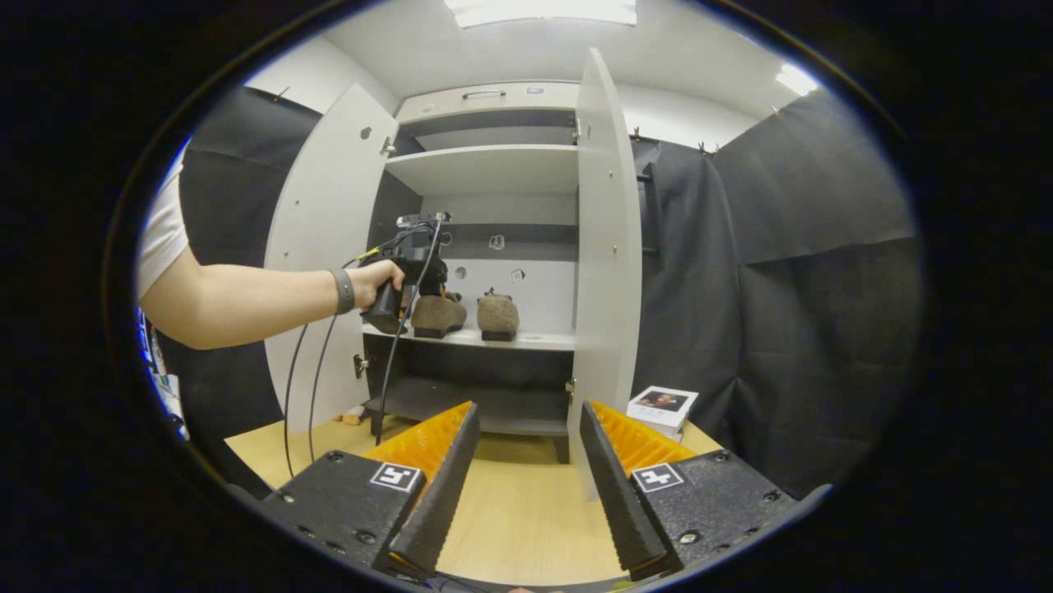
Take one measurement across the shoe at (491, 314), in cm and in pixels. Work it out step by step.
Actual span ≈ 6.8 cm
Edges: (477, 314), (517, 314)
Span in the image = 517 - 477 = 40 px
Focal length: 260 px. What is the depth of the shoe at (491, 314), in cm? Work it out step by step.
Distance = focal length × actual span / span in the image = 260 × 6.8 / 40 = 44.2 cm
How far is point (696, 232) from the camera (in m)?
0.93
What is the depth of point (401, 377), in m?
0.65
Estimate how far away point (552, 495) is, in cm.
34.7
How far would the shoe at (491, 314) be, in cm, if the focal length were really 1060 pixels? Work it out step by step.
Distance = focal length × actual span / span in the image = 1060 × 6.8 / 40 = 180.2 cm
